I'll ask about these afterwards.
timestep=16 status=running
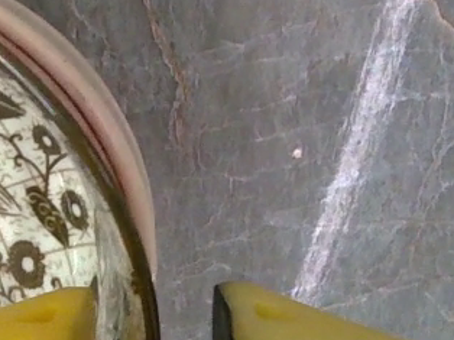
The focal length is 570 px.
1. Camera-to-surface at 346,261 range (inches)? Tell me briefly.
7.1 inches or so.
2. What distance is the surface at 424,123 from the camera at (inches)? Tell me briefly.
It's roughly 6.6 inches from the lens.
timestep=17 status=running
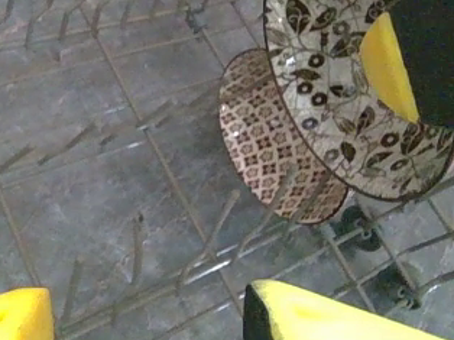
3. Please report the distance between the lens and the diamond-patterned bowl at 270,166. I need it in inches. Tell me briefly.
Depth: 16.0 inches.
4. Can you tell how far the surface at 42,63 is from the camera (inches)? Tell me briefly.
I'd estimate 16.2 inches.
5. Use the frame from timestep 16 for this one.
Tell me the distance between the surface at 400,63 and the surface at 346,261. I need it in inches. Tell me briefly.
That's roughly 2.4 inches.
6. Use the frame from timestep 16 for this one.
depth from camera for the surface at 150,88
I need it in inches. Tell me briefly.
About 6.1 inches from the camera.
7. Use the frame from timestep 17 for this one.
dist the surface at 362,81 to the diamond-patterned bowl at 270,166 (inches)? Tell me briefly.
5.9 inches
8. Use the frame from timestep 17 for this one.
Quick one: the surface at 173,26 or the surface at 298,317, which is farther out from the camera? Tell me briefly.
Farther: the surface at 173,26
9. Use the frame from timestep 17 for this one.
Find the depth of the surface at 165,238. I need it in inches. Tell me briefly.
15.6 inches.
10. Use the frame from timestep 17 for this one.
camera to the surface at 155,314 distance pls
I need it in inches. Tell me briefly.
14.6 inches.
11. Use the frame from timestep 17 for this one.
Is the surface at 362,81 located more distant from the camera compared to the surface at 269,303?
Yep.
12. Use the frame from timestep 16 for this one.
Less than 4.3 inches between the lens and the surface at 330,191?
Nope.
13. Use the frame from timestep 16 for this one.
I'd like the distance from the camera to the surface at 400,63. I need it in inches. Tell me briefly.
Looks like 6.3 inches.
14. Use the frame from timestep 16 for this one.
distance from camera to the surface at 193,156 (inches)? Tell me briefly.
Estimated at 6.5 inches.
